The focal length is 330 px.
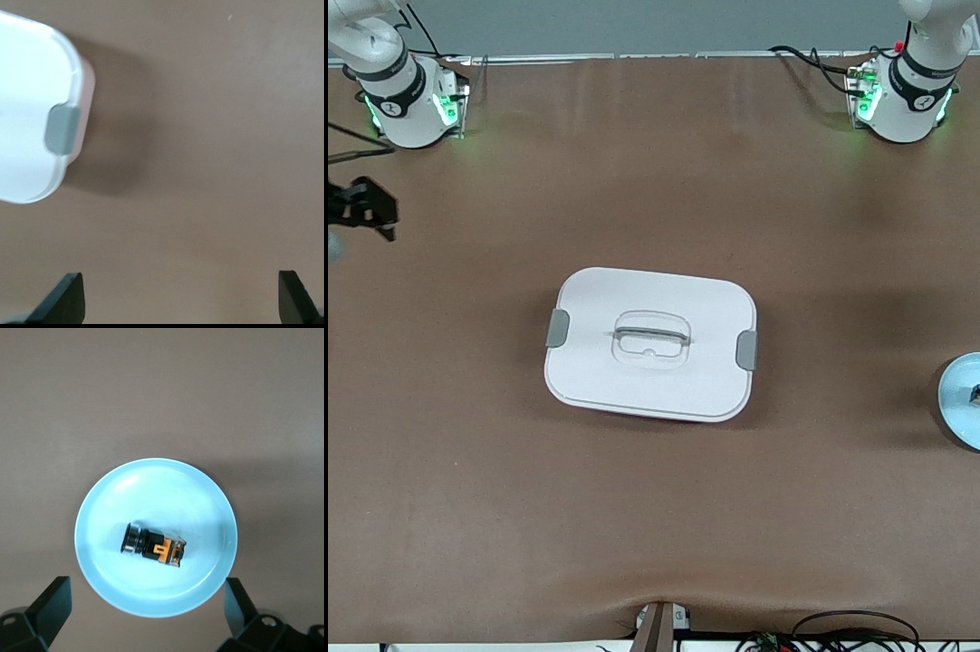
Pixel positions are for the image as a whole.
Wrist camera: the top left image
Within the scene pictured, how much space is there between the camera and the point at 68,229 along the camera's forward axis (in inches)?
25.45

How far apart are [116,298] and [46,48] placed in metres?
0.48

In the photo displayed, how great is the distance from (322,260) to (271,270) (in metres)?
0.10

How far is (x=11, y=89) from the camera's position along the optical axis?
17.32 inches

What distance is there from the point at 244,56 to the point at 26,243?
0.53 m

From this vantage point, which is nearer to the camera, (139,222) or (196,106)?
(196,106)

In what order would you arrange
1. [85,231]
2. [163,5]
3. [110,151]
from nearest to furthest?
[163,5] → [110,151] → [85,231]

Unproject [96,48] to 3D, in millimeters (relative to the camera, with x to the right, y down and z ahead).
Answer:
(-109, -189, 566)

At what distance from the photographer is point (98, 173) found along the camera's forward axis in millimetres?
614

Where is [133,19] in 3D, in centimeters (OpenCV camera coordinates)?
(-4.7, -23.3, 54.8)

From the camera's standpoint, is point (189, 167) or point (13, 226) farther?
point (13, 226)

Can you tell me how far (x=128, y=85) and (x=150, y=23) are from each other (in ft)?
0.36

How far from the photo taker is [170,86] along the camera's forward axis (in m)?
0.56

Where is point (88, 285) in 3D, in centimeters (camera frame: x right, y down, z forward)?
(-14.1, 24.0, 66.7)

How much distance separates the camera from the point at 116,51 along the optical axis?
0.56 m

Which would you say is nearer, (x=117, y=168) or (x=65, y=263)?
(x=117, y=168)

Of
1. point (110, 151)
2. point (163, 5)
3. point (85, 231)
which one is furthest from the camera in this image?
point (85, 231)

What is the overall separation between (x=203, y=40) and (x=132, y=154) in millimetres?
230

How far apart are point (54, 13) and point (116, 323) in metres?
0.59

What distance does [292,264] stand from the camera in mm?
600

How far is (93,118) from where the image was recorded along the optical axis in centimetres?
59.3

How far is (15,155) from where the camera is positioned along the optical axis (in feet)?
1.50

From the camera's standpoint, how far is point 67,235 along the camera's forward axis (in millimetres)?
650
